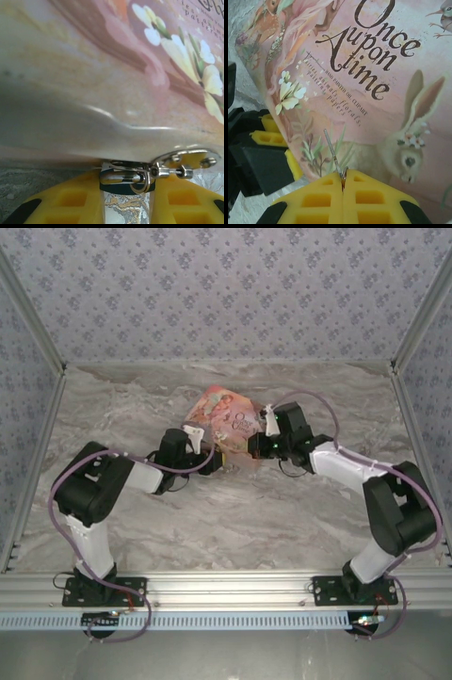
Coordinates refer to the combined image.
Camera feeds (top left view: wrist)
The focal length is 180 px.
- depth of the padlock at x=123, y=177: 7.2 cm
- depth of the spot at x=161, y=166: 6.6 cm
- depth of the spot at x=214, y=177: 17.7 cm
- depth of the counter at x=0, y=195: 8.6 cm
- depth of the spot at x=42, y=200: 6.4 cm
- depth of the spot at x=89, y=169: 10.5 cm
